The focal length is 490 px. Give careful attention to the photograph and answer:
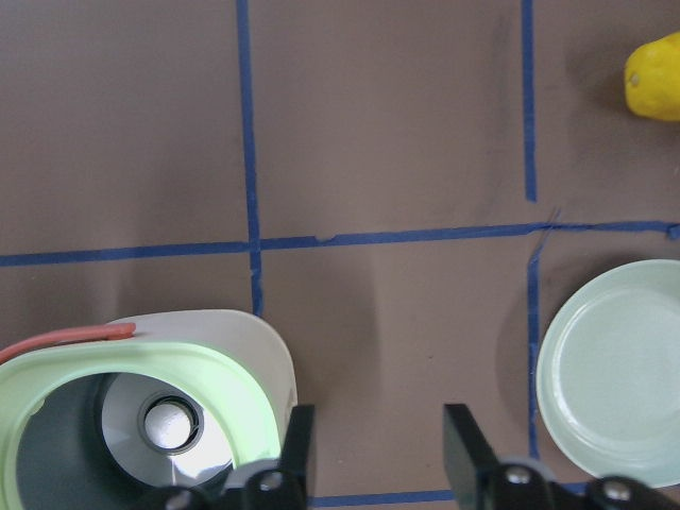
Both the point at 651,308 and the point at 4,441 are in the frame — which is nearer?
the point at 4,441

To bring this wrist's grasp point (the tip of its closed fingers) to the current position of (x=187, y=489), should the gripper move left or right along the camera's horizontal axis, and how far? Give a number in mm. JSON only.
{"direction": "left", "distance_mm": 45}

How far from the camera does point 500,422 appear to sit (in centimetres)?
44.2

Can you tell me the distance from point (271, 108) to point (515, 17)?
22.2 cm

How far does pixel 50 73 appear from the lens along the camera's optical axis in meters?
0.421

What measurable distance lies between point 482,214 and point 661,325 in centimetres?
18.4

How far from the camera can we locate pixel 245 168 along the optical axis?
0.427 meters

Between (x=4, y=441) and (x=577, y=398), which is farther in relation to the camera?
(x=577, y=398)

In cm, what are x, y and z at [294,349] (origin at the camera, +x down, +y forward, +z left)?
(8.7, 43.8, 4.6)

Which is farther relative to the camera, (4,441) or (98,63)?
(98,63)

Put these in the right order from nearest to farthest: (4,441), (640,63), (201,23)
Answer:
1. (4,441)
2. (640,63)
3. (201,23)

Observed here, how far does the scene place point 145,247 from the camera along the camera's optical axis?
17.03 inches

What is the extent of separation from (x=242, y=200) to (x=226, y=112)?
77 millimetres

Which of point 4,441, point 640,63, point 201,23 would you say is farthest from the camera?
point 201,23

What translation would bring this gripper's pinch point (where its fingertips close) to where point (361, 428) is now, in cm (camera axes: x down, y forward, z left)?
(10.0, 28.3, -0.3)

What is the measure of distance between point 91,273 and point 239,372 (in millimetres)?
233

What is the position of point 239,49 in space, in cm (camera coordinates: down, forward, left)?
(-17.3, 41.9, 9.1)

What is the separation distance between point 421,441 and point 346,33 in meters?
0.364

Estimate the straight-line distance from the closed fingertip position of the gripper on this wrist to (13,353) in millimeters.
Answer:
248

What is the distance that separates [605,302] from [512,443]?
5.91 inches

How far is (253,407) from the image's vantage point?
27.5cm

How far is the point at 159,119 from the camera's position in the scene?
0.424 m

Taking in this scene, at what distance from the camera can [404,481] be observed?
0.446 meters

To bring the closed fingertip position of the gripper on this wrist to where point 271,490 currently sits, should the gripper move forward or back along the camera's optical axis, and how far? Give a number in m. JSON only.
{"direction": "back", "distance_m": 0.052}

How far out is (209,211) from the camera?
43.0cm

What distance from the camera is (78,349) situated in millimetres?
267

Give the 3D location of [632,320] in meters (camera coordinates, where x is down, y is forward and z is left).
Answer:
(0.060, 0.426, -0.249)
